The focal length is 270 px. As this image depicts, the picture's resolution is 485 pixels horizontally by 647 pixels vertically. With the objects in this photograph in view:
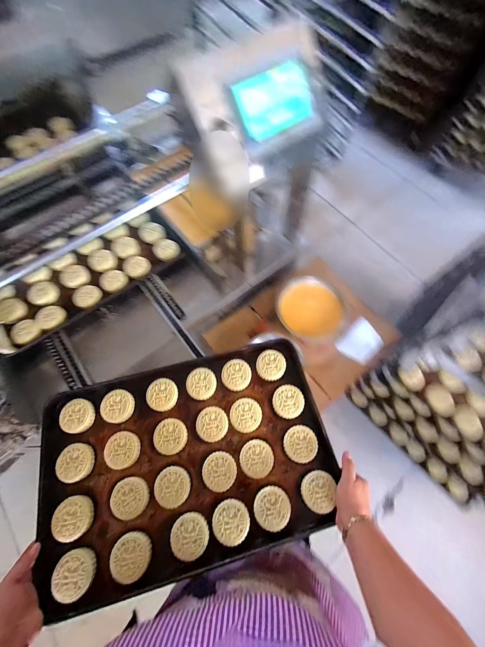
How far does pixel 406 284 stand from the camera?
1.513m

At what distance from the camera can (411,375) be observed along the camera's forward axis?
0.845m

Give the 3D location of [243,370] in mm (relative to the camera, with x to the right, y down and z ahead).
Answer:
(4, 114, 646)

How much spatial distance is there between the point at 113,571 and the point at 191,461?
214 millimetres

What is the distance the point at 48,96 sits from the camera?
128.4 centimetres

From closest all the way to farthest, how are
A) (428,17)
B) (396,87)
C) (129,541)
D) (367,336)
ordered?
(129,541)
(367,336)
(428,17)
(396,87)

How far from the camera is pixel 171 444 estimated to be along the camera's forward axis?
1.879 ft

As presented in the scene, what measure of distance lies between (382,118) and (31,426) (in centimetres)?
277.2

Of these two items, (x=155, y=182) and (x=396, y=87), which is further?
(x=396, y=87)

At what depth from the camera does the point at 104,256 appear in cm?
84.2

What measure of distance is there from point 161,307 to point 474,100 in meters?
2.212

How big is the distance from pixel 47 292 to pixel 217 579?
0.867 meters

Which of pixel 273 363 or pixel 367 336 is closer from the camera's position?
pixel 273 363

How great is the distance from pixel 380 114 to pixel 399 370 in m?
2.168

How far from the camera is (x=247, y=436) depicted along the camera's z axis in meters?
0.605

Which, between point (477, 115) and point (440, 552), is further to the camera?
point (477, 115)

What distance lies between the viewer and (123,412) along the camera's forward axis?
0.607 meters

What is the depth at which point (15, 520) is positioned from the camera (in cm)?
123.7

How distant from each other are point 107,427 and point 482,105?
250.0 cm

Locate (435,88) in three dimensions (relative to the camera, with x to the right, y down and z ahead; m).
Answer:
(1.263, -1.536, 1.742)

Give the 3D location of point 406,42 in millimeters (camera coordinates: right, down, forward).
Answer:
(1024, -1753, 1662)

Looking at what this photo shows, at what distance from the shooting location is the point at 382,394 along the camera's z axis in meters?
0.994

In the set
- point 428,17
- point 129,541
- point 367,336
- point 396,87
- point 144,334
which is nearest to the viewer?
point 129,541
